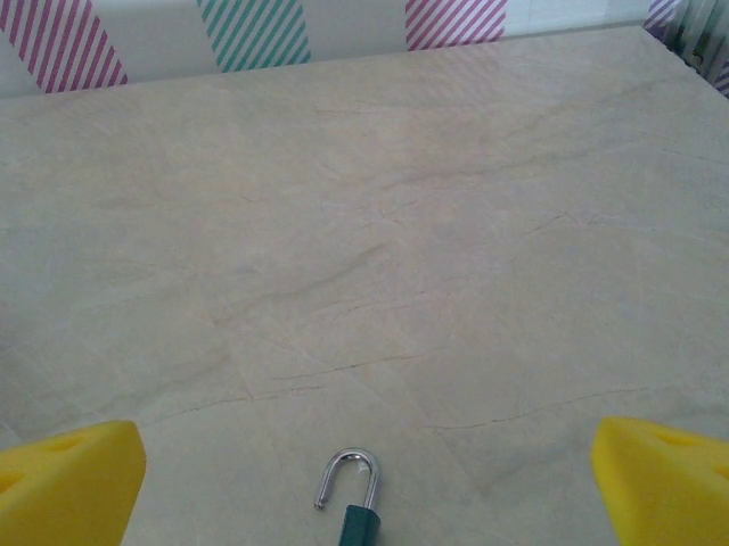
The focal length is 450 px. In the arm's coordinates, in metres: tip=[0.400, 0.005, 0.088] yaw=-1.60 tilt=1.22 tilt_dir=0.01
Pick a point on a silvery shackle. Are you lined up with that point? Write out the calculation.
Silvery shackle: at (373, 485)
Spot straight below the gripper: (383, 522)
Error right in the picture ≈ -0.004 m
Error up in the picture ≈ 0.016 m
Picture right, in the arm's axes = (cos(yaw), sin(yaw)) = (cos(-1.60), sin(-1.60)) = (-0.029, -1.000)
Picture up, in the arm's axes = (-sin(yaw), cos(yaw)) = (1.000, -0.029)
Move = error right * picture right + error up * picture up = -0.004 * (-0.029, -1.000) + 0.016 * (1.000, -0.029) = (0.016, 0.004) m
Goal = tip + move = (0.400, 0.005) + (0.016, 0.004) = (0.416, 0.009) m
Length of the move = sqrt(0.016^2 + 0.004^2) = 0.016 m
Lined up (within 0.02 m)? 0.016 < 0.02, so yes
